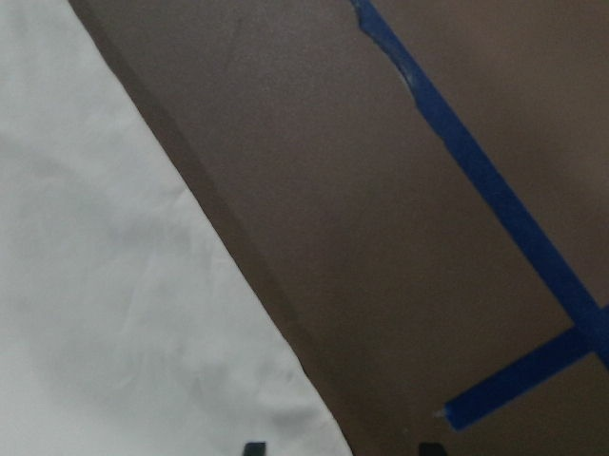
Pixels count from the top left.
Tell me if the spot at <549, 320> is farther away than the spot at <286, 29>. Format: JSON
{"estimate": false}
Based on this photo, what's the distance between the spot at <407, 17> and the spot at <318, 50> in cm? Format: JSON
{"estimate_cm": 3.8}
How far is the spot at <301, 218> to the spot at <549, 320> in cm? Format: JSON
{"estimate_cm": 9.6}
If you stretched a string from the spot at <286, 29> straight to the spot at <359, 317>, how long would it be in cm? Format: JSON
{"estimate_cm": 12.2}
